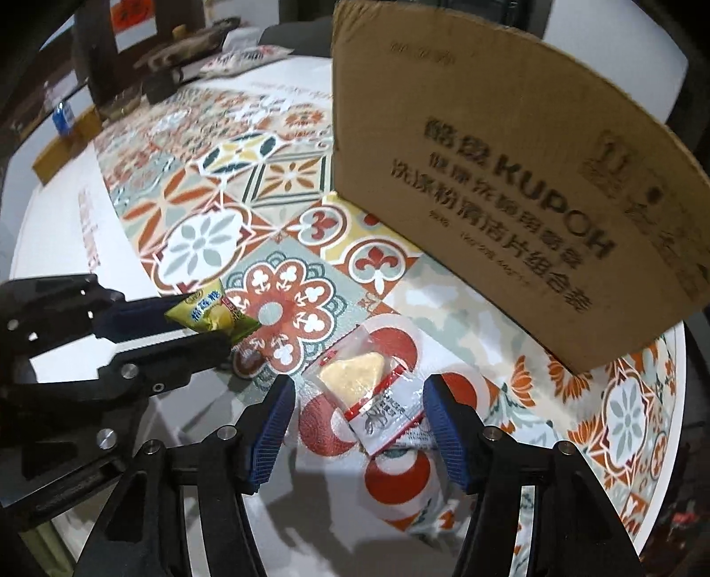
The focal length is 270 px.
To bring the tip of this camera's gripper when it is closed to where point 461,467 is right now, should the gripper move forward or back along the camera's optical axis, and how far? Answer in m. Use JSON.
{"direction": "back", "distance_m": 0.061}

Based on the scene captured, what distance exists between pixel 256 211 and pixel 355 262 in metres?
0.093

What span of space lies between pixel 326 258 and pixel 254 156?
0.161 metres

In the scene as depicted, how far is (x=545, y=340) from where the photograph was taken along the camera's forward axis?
0.148 meters

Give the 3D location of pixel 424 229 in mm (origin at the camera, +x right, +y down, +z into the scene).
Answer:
(41, -48, 164)

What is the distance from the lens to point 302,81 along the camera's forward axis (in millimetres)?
367

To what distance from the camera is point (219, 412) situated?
0.130 meters

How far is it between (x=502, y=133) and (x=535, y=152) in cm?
1.5

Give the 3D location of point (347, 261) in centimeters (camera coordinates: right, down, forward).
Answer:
(-0.8, -2.9, 17.8)

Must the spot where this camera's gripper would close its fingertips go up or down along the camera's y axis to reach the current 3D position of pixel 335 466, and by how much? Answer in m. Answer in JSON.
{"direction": "down", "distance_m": 0.045}

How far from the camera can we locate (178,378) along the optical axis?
86 millimetres

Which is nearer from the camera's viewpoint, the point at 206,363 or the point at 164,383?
the point at 164,383

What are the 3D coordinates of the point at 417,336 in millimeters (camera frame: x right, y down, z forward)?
(34, 18, 156)

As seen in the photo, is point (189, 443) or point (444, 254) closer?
point (189, 443)

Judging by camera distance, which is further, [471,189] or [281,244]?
[281,244]

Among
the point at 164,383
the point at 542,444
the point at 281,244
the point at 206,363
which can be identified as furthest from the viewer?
the point at 281,244

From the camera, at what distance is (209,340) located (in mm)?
100

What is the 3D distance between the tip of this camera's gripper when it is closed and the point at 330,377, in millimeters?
16

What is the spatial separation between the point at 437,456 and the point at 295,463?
0.074m

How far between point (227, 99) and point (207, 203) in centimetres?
32.3

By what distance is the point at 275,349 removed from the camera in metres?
0.148

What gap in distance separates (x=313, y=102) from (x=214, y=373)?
1.221ft

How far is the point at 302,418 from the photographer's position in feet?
0.434

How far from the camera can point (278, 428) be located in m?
0.094

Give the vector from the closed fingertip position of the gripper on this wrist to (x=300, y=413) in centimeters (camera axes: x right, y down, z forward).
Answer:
(-3.2, 2.0, 0.4)

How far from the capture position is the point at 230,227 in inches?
7.45

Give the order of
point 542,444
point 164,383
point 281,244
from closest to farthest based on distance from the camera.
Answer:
point 164,383, point 542,444, point 281,244
